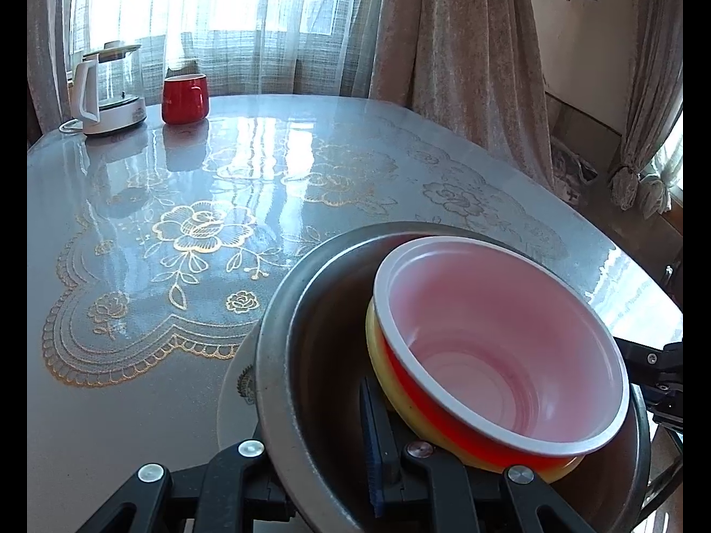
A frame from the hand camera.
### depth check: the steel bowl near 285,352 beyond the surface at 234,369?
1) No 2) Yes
1

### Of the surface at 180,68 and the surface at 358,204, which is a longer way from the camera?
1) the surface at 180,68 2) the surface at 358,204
1

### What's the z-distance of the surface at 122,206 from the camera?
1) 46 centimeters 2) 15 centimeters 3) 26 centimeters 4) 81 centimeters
3

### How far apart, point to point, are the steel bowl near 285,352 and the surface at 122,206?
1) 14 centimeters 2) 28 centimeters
2

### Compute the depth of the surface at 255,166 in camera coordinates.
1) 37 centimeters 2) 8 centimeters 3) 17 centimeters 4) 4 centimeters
1

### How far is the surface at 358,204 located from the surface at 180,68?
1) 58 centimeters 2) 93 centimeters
2

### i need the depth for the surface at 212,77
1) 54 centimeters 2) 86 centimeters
2

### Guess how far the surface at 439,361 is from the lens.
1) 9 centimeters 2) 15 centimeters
2

